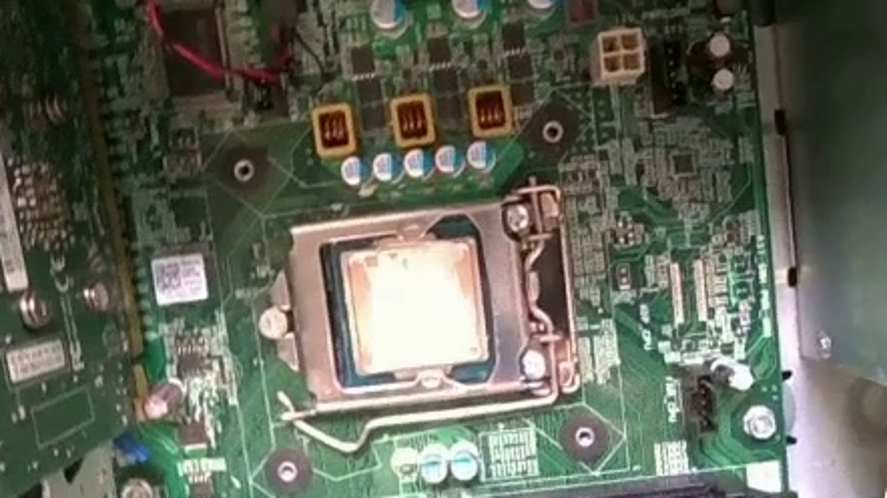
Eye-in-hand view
<question>Give me the depth of the motherboard @ (332, 205). In meters, please.</question>
<answer>It's roughly 0.191 m from the lens.</answer>
<question>Give your best guess for how wide the processor socket @ (426, 306) is. In meters, please.</question>
<answer>Approximately 0.046 m.</answer>
<question>How far should the jaws open to grab the white connector @ (619, 55) in meters?</question>
<answer>About 0.012 m, judging by the image.</answer>
